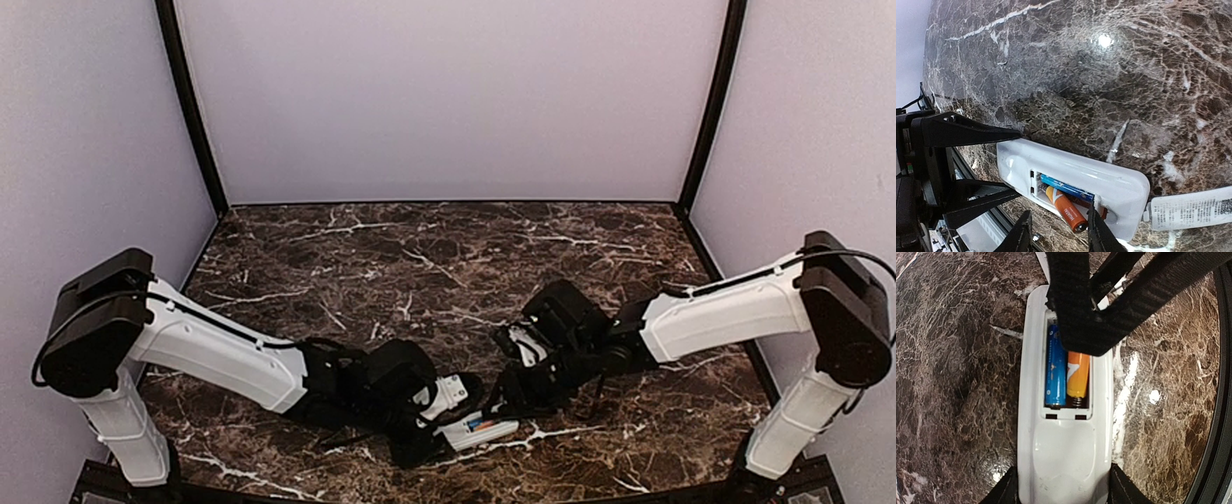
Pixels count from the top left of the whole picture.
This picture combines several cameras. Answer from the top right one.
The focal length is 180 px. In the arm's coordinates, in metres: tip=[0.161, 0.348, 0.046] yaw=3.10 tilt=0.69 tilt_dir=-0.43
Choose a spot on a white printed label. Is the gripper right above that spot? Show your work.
White printed label: pixel (1190, 207)
Where the gripper would land: (1066, 211)
Gap right in the picture ≈ 0.068 m
Gap up in the picture ≈ 0.010 m
Picture right, in the arm's axes = (cos(yaw), sin(yaw)) = (cos(3.10), sin(3.10)) = (-0.999, 0.042)
Picture up, in the arm's axes = (-sin(yaw), cos(yaw)) = (-0.042, -0.999)
Move = gap right · picture right + gap up · picture up = 0.068 · (-0.999, 0.042) + 0.010 · (-0.042, -0.999) = (-0.068, -0.007) m
Goal = tip + move = (0.161, 0.348) + (-0.068, -0.007) = (0.093, 0.341) m
Length of the move = √((-0.068)² + (-0.007)²) = 0.068 m
Lined up (within 0.02 m)? 0.068 ≥ 0.02, so no
